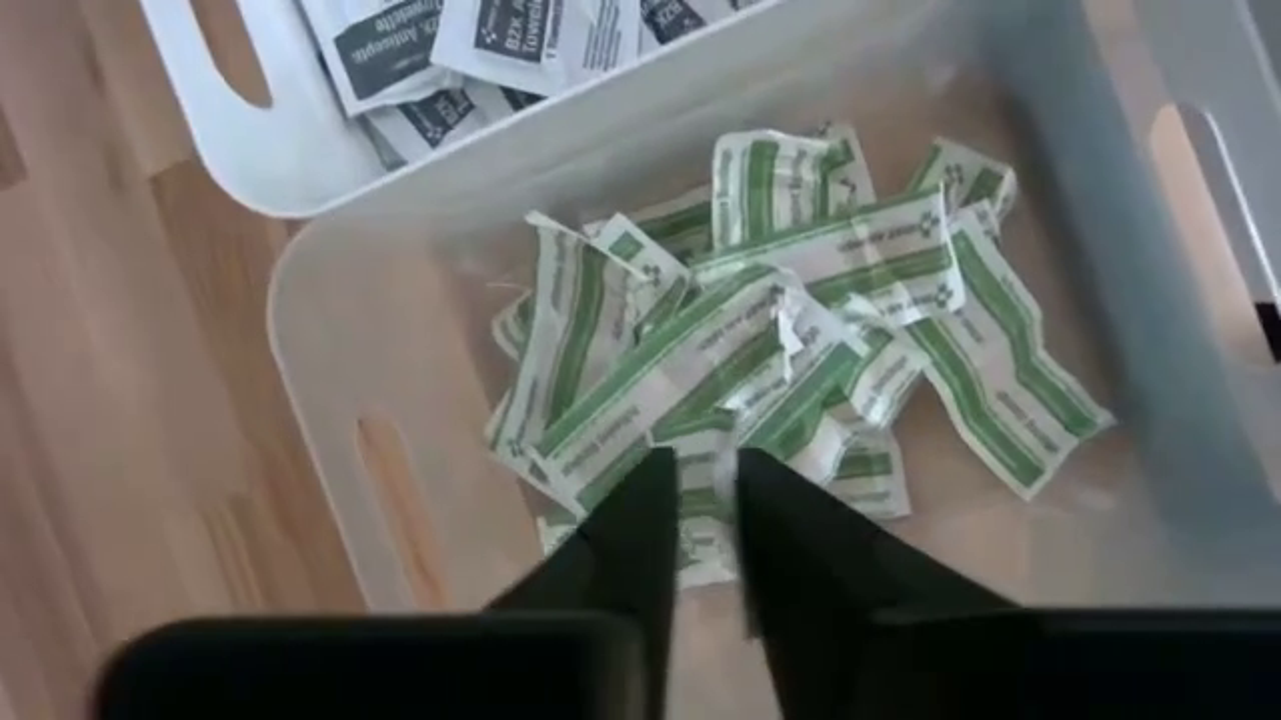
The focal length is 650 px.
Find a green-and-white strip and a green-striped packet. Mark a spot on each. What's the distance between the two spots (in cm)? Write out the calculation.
Green-and-white strip: pixel (593, 443), depth ~ 17.6 cm
Green-striped packet: pixel (1025, 413), depth ~ 18.3 cm
Offset across the image ~ 12.2 cm
Depth offset = 18.3 - 17.6 = 0.7 cm
Straight-line distance = sqrt(offset across the image**2 + depth offset**2) = sqrt(12.2**2 + 0.7**2) = 12.2 cm
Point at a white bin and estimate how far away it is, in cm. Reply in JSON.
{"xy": [1033, 79], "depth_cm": 16.5}
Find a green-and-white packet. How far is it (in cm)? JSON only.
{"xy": [869, 257], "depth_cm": 16.9}
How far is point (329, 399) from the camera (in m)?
0.145
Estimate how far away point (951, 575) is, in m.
0.064
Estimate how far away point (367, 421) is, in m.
0.222
